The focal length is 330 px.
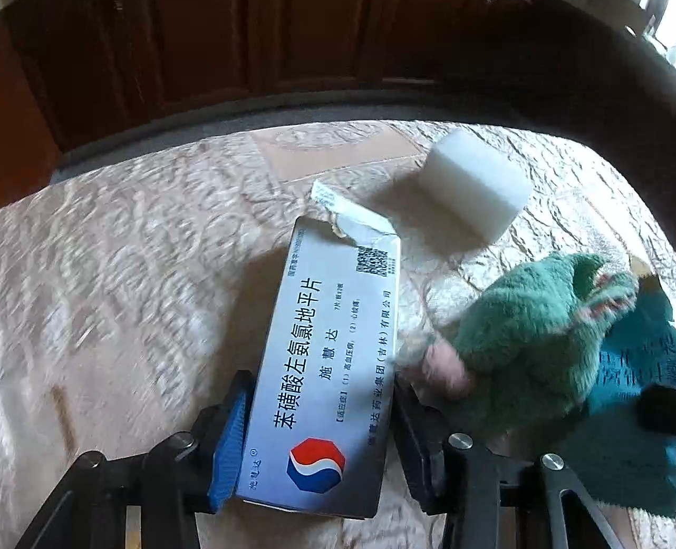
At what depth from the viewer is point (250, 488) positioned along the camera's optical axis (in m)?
0.079

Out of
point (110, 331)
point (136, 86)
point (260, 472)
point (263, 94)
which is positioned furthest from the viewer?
point (263, 94)

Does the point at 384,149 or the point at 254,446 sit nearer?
the point at 254,446

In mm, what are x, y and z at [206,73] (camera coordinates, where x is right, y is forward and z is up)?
(-413, 857, 673)

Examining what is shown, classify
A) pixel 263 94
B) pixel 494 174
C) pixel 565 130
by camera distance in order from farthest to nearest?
pixel 565 130 > pixel 263 94 > pixel 494 174

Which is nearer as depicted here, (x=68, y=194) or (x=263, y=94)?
(x=68, y=194)

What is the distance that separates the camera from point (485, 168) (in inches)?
5.91

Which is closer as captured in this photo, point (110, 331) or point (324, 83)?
point (110, 331)

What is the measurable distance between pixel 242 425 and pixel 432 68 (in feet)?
4.615

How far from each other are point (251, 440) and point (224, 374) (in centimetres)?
3.6

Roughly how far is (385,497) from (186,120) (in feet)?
3.982

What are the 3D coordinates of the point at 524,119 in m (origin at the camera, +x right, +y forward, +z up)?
(0.930, 1.291, 0.786)

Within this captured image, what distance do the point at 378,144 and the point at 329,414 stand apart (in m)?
0.167

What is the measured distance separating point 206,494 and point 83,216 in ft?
0.555

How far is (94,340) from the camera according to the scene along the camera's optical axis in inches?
4.45

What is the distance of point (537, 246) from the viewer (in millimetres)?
170

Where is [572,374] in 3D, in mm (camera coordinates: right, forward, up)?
(75, 80, -29)

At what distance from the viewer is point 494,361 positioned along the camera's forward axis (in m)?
0.100

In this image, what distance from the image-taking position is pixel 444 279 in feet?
0.488

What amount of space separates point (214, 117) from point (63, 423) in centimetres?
116.6

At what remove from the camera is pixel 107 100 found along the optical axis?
758mm

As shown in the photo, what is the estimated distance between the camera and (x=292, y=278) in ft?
0.378

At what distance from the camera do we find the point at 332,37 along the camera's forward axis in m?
0.888
